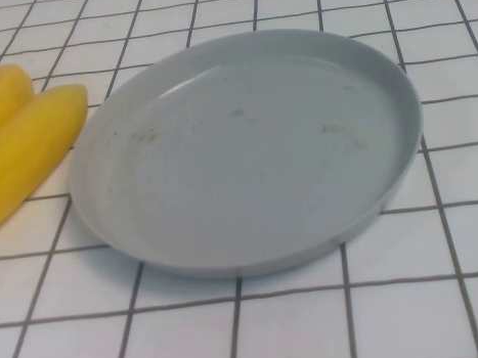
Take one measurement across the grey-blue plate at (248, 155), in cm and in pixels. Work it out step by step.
Physical size ≈ 18.9 cm
Edges: (69, 180), (421, 129)
Apparent size = √((421 - 69)² + (180 - 129)²) = 356 px
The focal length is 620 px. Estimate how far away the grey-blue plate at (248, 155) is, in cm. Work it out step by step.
Distance from the camera = focal length · physical size / apparent size = 620 · 18.9 / 356 = 32.9 cm
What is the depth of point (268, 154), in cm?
35.1
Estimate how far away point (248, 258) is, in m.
0.30
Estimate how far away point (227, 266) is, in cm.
27.5
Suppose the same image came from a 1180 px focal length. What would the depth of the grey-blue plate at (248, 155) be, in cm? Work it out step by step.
Distance from the camera = focal length · physical size / apparent size = 1180 · 18.9 / 356 = 62.6 cm
